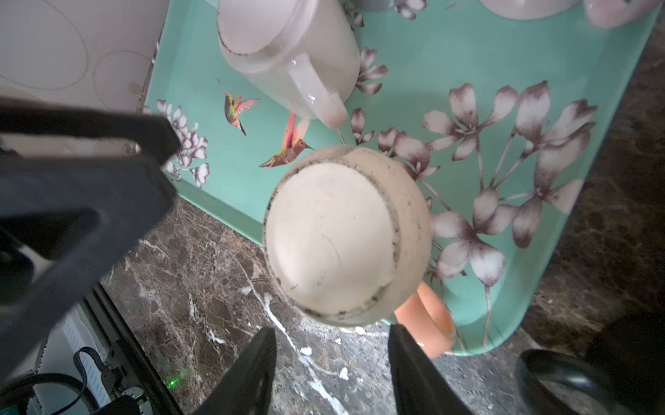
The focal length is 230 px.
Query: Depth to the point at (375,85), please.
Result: That's 195 millimetres.
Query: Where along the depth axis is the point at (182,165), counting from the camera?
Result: I'd say 299 millimetres.
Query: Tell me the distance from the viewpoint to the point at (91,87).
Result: Its depth is about 354 millimetres.
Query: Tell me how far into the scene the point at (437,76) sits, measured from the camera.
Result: Approximately 176 millimetres.
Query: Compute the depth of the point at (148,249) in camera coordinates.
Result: That's 327 millimetres.
